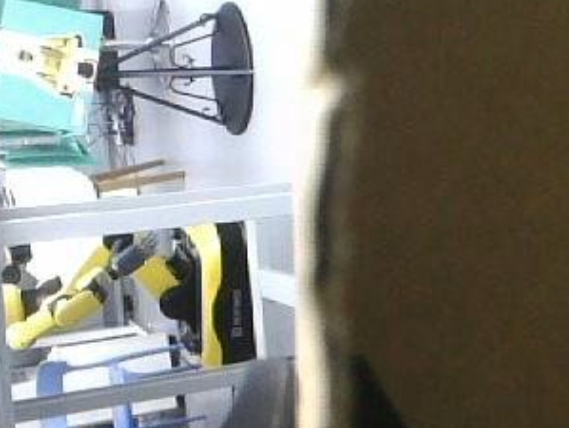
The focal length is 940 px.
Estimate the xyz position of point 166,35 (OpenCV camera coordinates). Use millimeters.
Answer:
(-470, -716, 3739)

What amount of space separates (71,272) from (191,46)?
99.7cm

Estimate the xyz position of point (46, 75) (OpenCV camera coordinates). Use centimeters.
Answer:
(-77.3, -45.4, 306.7)

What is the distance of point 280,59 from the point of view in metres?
2.922

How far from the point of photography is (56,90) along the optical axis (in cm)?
307.9

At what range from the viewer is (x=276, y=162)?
303.3 cm

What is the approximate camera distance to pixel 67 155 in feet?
11.171

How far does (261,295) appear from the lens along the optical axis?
9.969 feet

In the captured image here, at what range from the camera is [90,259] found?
3382 mm

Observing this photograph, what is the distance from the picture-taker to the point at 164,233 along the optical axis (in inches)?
136.56

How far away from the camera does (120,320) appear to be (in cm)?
492.8

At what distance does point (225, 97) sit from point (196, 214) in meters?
1.473

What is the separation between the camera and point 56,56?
120.91 inches

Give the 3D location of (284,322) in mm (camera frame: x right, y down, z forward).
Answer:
(0, 347, 3019)
